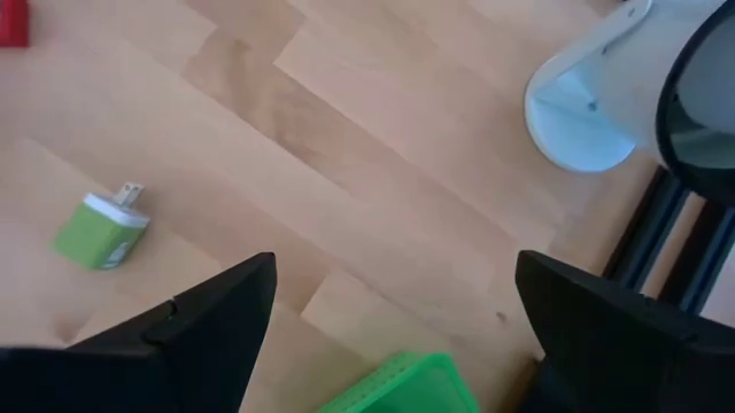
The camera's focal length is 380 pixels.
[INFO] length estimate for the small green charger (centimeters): 6.0
